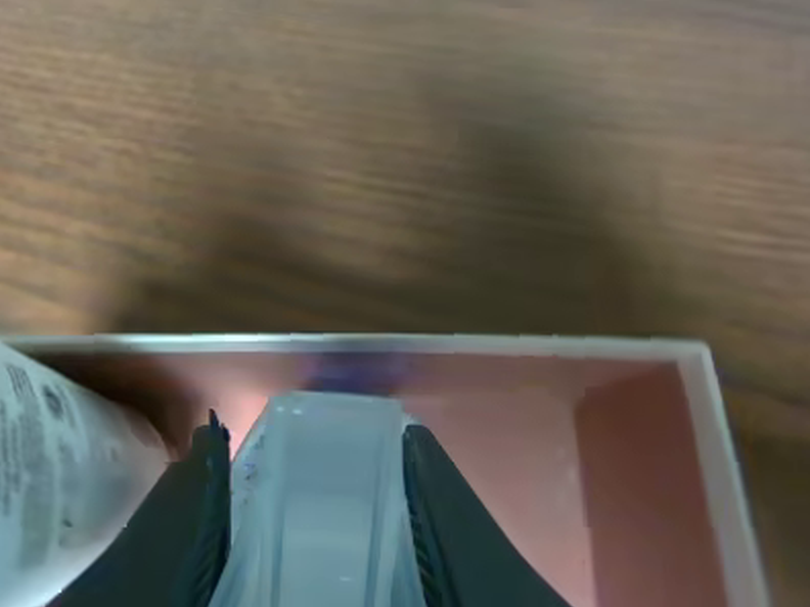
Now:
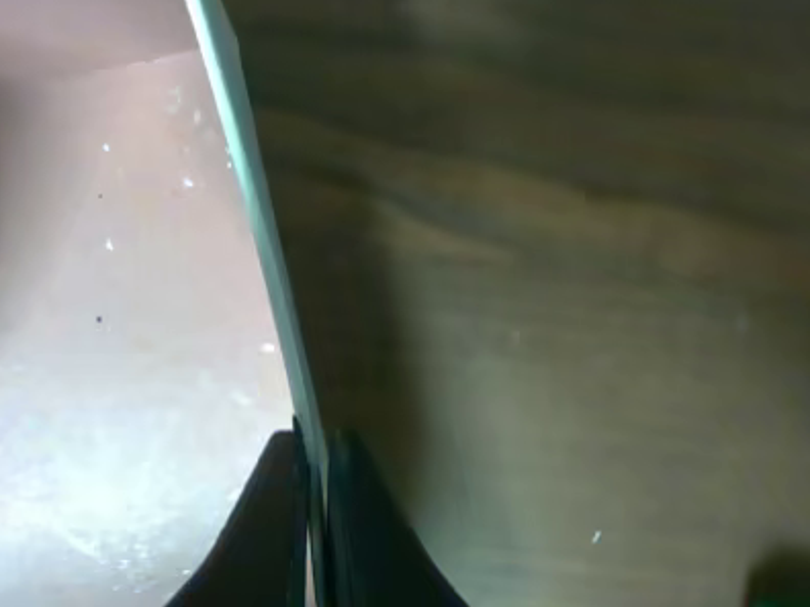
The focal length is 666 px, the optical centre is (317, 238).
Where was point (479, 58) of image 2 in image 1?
[694, 310]
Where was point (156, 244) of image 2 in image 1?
[493, 436]
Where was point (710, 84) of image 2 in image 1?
out of view
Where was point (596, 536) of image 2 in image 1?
out of view
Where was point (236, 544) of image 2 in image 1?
on the gripper
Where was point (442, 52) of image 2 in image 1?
[668, 306]
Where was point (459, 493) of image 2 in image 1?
out of view
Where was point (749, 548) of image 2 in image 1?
out of view
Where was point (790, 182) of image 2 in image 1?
out of view
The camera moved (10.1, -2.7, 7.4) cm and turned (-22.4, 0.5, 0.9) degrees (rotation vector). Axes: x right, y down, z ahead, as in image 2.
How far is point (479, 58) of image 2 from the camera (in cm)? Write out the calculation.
Match in image 1: (694, 310)
Lens distortion: small
Without the rotation = (694, 310) rotated by (22.4, -0.5, -0.9) degrees = (699, 38)
Shift in x = 699 − 479 = 220 px
Pixels from centre = 699 − 317 = 382 px
Depth = (focal length × move right − pixels from centre × move ahead) / shift = (666 × 10.1 − 382 × 7.4) / 220 = (6726.6 − 2826.8) / 220 = 3899.8 / 220 = 17.7 cm
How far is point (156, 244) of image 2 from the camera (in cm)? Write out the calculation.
Match in image 1: (493, 436)
Lens distortion: small
Without the rotation = (493, 436) rotated by (22.4, -0.5, -0.9) degrees = (482, 167)
Shift in x = 482 − 156 = 326 px
Pixels from centre = 482 − 317 = 165 px
Depth = (focal length × move right − pixels from centre × move ahead) / shift = (666 × 10.1 − 165 × 7.4) / 326 = (6726.6 − 1221) / 326 = 5505.6 / 326 = 16.9 cm
